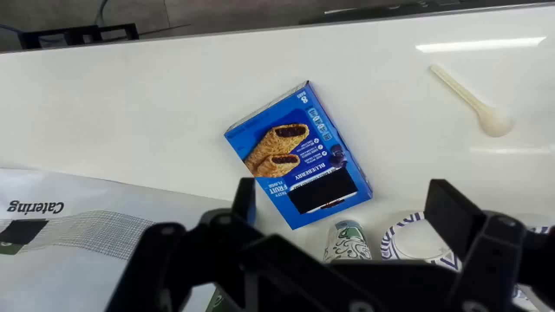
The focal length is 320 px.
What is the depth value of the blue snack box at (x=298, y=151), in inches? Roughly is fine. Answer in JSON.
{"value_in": 18}

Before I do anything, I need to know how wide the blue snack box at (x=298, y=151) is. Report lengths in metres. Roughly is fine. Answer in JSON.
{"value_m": 0.15}

